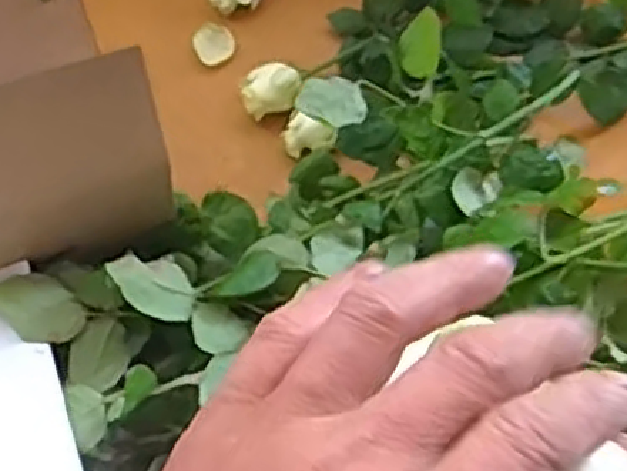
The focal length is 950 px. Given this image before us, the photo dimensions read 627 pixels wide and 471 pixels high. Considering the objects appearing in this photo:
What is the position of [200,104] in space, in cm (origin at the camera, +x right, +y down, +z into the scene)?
(-8.8, -10.2, 73.1)

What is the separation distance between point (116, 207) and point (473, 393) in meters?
0.342

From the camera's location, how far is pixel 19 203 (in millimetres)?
512

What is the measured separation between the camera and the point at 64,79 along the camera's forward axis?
0.485 m

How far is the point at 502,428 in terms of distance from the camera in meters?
0.229

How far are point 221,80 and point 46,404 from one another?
1.061 feet

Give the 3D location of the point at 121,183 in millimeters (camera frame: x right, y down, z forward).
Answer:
(-108, -29, 528)

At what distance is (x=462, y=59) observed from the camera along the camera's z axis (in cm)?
75.0

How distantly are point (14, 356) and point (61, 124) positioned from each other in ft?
0.432

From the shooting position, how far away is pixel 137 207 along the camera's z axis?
21.40 inches

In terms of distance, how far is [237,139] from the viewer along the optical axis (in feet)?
2.386

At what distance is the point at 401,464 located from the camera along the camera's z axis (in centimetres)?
22.4

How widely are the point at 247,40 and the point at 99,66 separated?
0.956 feet

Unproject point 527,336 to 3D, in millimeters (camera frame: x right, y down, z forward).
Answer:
(55, 25, 256)

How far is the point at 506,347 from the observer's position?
9.70 inches

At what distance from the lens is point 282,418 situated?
237 millimetres
